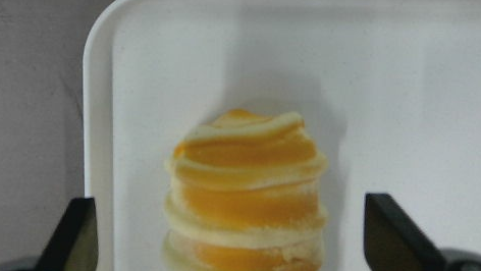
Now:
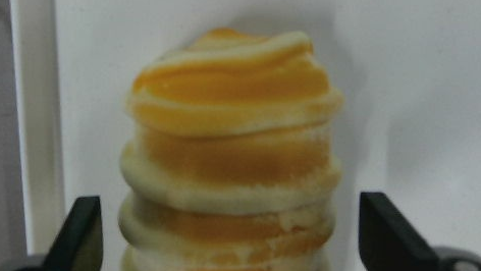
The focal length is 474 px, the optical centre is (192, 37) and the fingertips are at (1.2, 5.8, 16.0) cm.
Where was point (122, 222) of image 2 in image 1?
[164, 253]
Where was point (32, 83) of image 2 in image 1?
[94, 148]
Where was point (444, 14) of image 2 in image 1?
[401, 96]
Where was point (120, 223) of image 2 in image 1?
[162, 254]
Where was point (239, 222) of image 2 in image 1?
[253, 254]
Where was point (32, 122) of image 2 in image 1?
[94, 179]
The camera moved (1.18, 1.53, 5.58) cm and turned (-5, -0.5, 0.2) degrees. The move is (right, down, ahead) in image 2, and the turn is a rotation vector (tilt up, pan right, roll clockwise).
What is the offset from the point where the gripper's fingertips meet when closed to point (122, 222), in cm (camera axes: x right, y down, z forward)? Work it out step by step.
Same point in image 1: (164, 253)
Lens distortion: small
Without the rotation = (164, 253) rotated by (5, 0.5, -0.2) degrees = (170, 205)
Shift in x = 170 - 122 = 48 px
Pixels from centre = 170 - 192 = -22 px
Depth = (focal length · move right - pixels from centre · move ahead) / shift = (474 · 1.18 - (-22) · 5.58) / 48 = (559.32 - (-122.76)) / 48 = 682.08 / 48 = 14.2 cm
Right of the camera = (x - centre x) · depth / focal length = (122 - 192) · 14.2 / 474 = -2.1 cm
Down from the camera = (y - centre y) · depth / focal length = (222 - 37) · 14.2 / 474 = 5.5 cm
From the fingertips = (right, down, depth) - fingertips = (-2.1, 5.5, 14.2) - (1.2, 5.8, 16.0) = (-3.3, -0.3, -1.8) cm
Between the fingers? maybe
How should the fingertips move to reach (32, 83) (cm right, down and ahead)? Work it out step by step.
Same point in image 1: (94, 148)
Lens distortion: small
Without the rotation = (94, 148) rotated by (5, 0.5, -0.2) degrees = (100, 105)
Shift in x = 100 - 32 = 68 px
Pixels from centre = 100 - 192 = -92 px
Depth = (focal length · move right - pixels from centre · move ahead) / shift = (474 · 1.18 - (-92) · 5.58) / 68 = (559.32 - (-513.36)) / 68 = 1072.68 / 68 = 15.8 cm
Right of the camera = (x - centre x) · depth / focal length = (32 - 192) · 15.8 / 474 = -5.3 cm
Down from the camera = (y - centre y) · depth / focal length = (83 - 37) · 15.8 / 474 = 1.5 cm
From the fingertips = (right, down, depth) - fingertips = (-5.3, 1.5, 15.8) - (1.2, 5.8, 16.0) = (-6.5, -4.3, -0.2) cm
Between the fingers? no
